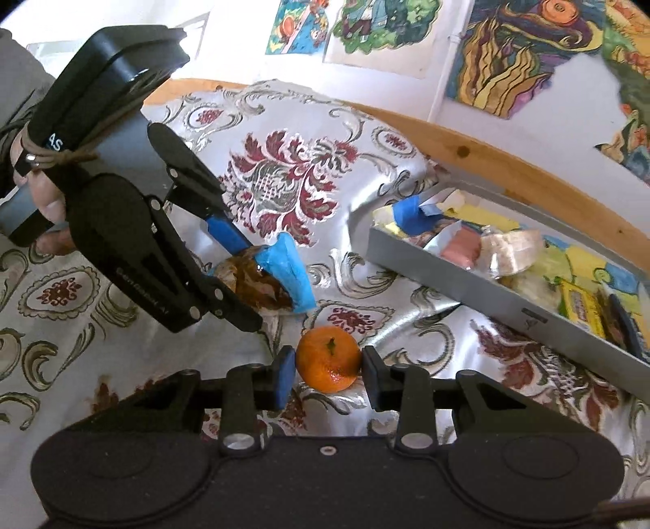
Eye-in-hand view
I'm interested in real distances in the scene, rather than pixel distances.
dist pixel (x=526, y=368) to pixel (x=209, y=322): 24.6 cm
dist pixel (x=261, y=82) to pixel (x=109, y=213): 44.1 cm
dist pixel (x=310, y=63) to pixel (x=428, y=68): 31.4 cm
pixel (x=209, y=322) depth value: 22.8 cm
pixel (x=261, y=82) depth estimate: 42.7 cm
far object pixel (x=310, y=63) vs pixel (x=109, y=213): pixel (x=310, y=63)
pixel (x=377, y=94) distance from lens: 54.5 cm
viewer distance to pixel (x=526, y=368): 18.1 cm
